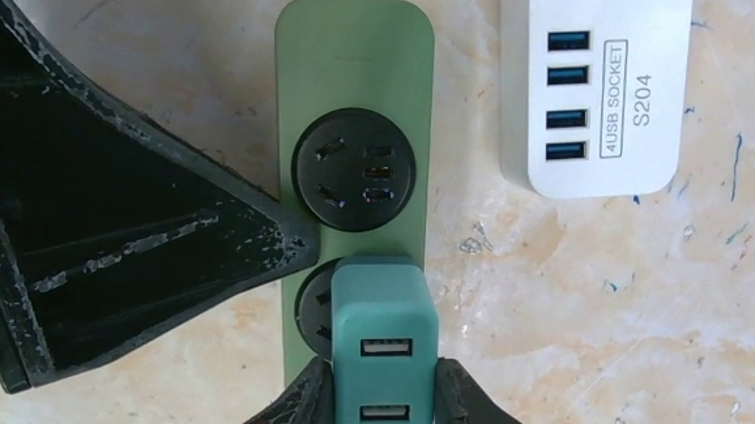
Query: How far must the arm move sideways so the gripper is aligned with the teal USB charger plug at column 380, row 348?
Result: 0.2 cm to the left
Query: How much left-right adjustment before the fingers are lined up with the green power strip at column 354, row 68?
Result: 1.0 cm to the left
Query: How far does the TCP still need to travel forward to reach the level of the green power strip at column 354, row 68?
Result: approx. 7.1 cm
